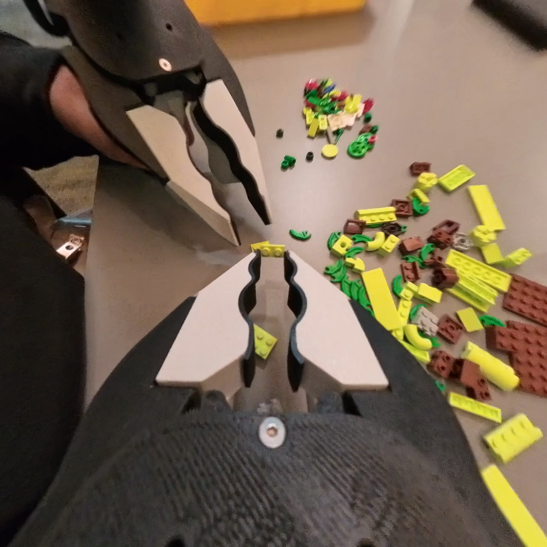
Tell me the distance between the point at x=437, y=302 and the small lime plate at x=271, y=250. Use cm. Roughly 13.5 cm.
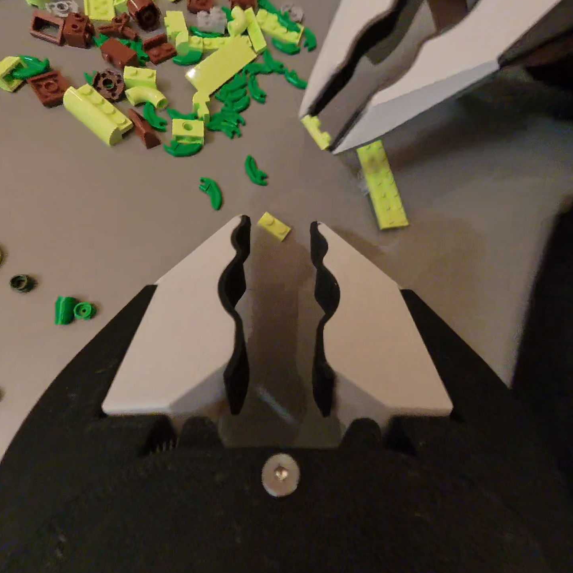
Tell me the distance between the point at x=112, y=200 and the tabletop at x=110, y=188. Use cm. Roughly 0.7 cm.
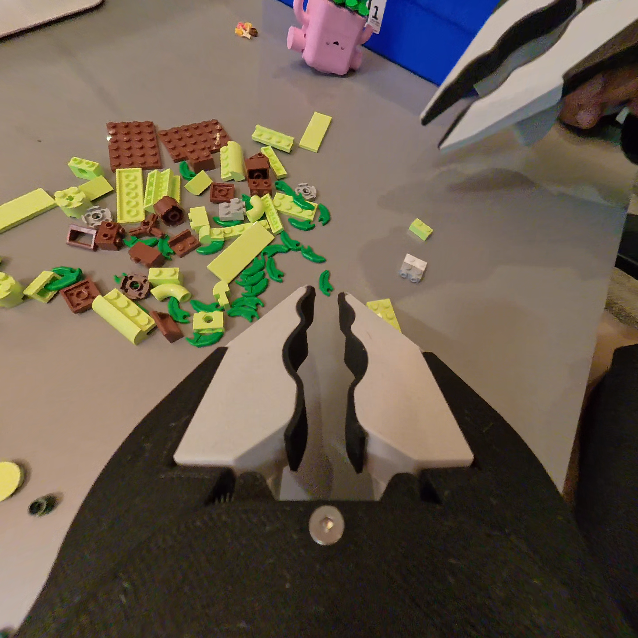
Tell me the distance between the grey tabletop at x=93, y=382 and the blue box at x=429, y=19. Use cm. Roughly 41.0 cm.
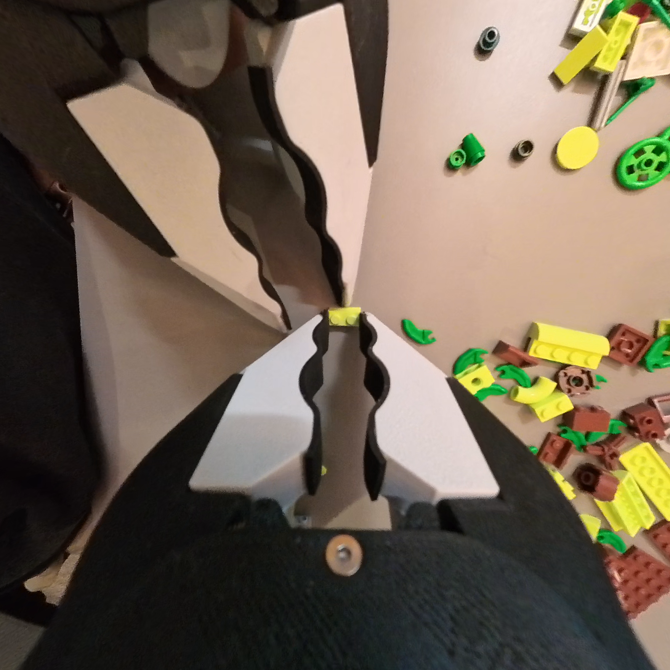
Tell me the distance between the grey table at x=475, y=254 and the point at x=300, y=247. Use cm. Roughly 8.6 cm.
